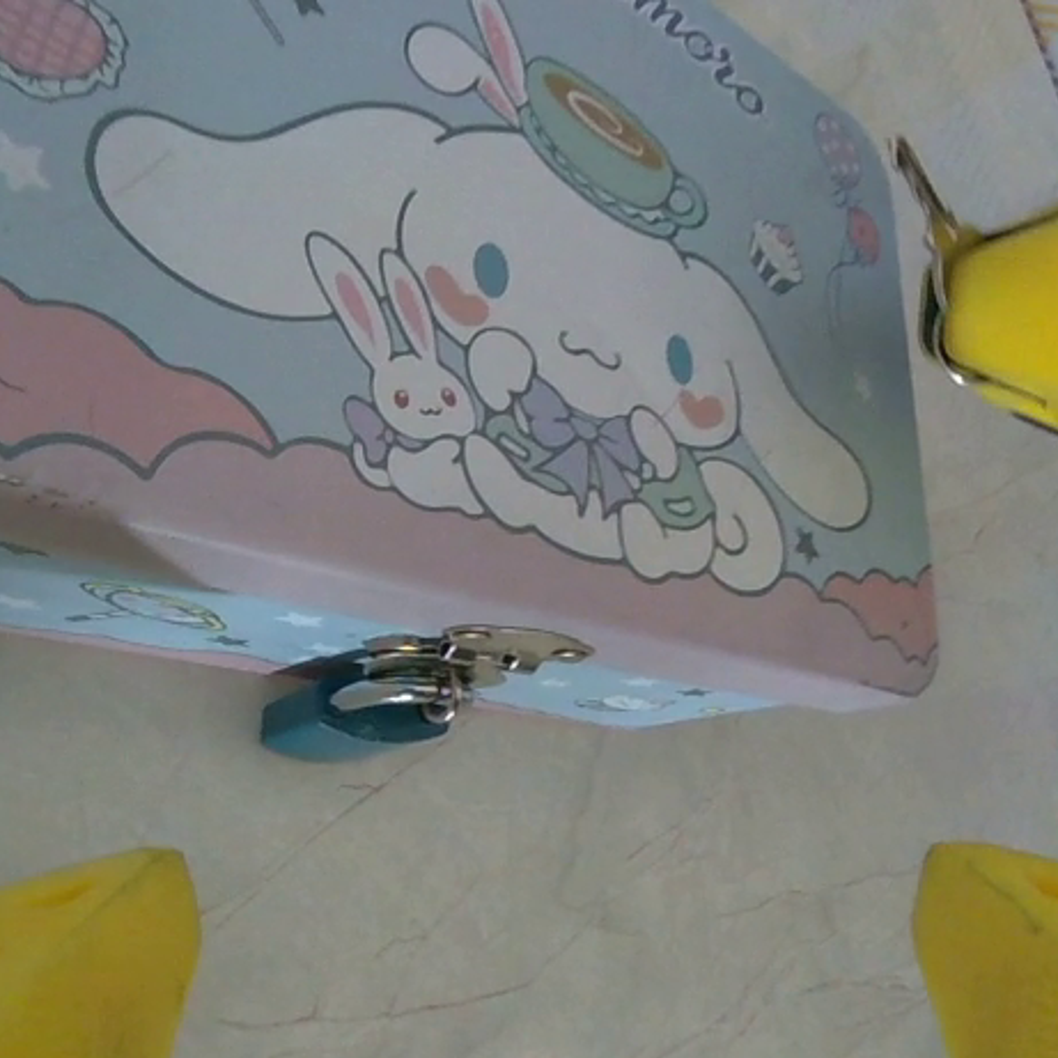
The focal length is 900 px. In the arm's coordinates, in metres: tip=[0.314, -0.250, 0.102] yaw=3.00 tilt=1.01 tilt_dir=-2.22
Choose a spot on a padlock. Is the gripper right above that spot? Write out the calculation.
Padlock: pixel (359, 712)
Spot straight below the gripper: (258, 901)
Error right in the picture ≈ 0.000 m
Error up in the picture ≈ 0.027 m
Picture right, in the arm's axes = (cos(yaw), sin(yaw)) = (cos(3.00), sin(3.00)) = (-0.990, 0.141)
Picture up, in the arm's axes = (-sin(yaw), cos(yaw)) = (-0.141, -0.990)
Move = error right × picture right + error up × picture up = 0.000 × (-0.990, 0.141) + 0.027 × (-0.141, -0.990) = (-0.004, -0.027) m
Target = tip + move = (0.314, -0.250) + (-0.004, -0.027) = (0.310, -0.277) m
Distance to move = √((-0.004)² + (-0.027)²) = 0.027 m
Lined up (within 0.02 m)? 0.027 ≥ 0.02, so no
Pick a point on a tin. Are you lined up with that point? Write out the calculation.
Tin: pixel (285, 276)
Spot straight below the gripper: (258, 901)
Error right in the picture ≈ -0.034 m (measured parallel to the ground, though from here the point appears right of the landing spot)
Error up in the picture ≈ 0.064 m
Picture right, in the arm's axes = (cos(yaw), sin(yaw)) = (cos(3.00), sin(3.00)) = (-0.990, 0.141)
Picture up, in the arm's axes = (-sin(yaw), cos(yaw)) = (-0.141, -0.990)
Move = error right × picture right + error up × picture up = -0.034 × (-0.990, 0.141) + 0.064 × (-0.141, -0.990) = (0.025, -0.068) m
Target = tip + move = (0.314, -0.250) + (0.025, -0.068) = (0.339, -0.318) m
Distance to move = √(0.025² + (-0.068)²) = 0.072 m
Lined up (within 0.02 m)? 0.072 ≥ 0.02, so no
